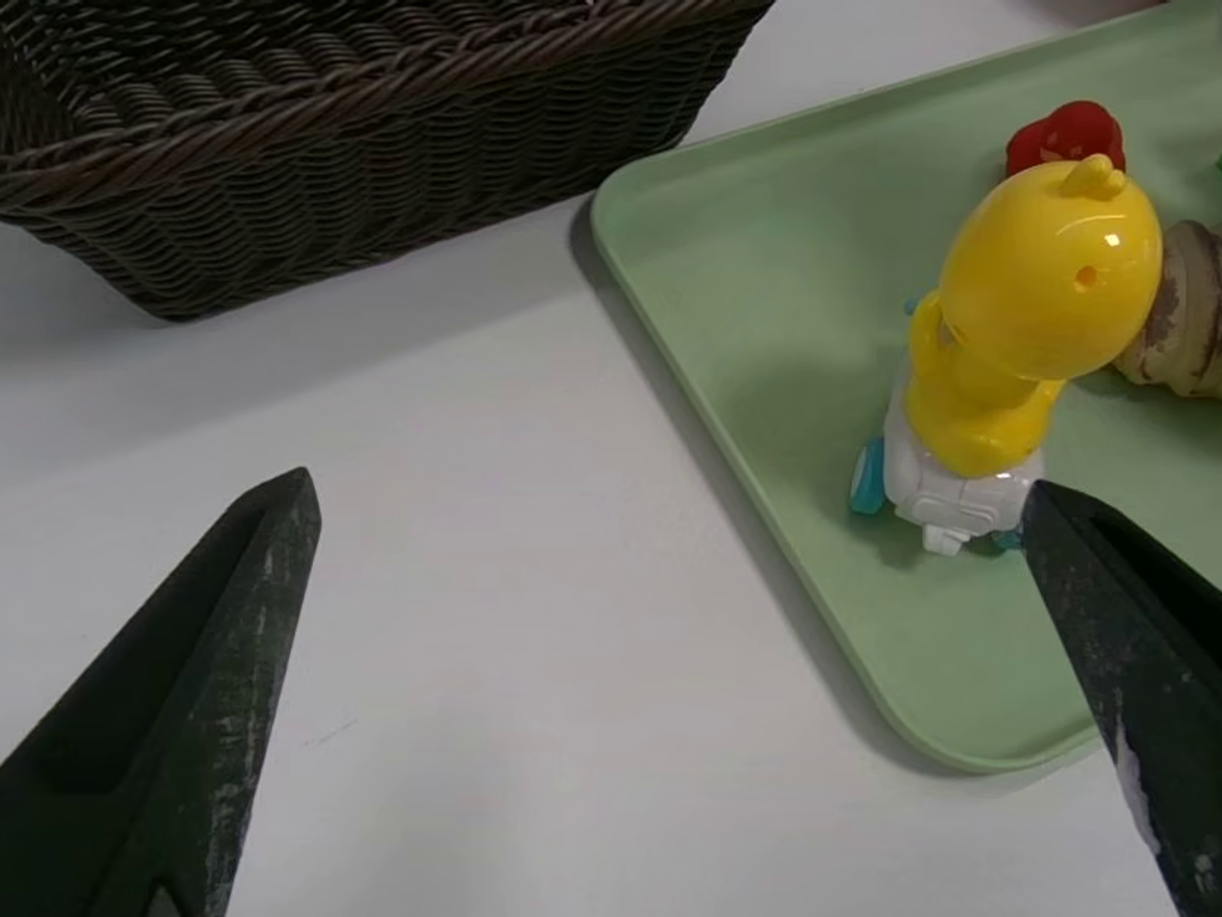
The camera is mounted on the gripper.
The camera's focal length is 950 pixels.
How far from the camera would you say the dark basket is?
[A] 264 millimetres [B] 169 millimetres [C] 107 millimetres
A
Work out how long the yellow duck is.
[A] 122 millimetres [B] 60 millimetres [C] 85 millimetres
C
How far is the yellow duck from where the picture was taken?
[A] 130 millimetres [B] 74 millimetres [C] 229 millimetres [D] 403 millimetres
C
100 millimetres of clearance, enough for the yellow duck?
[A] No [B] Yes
B
